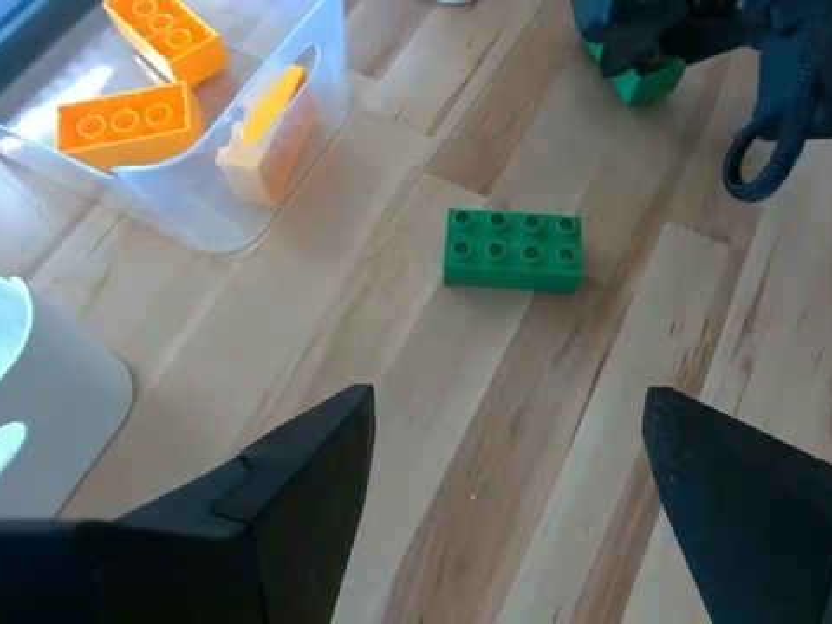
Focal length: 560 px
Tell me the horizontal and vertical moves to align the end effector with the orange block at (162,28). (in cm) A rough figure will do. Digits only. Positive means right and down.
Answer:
-18, -10
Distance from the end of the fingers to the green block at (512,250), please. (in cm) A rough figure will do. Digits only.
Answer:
16
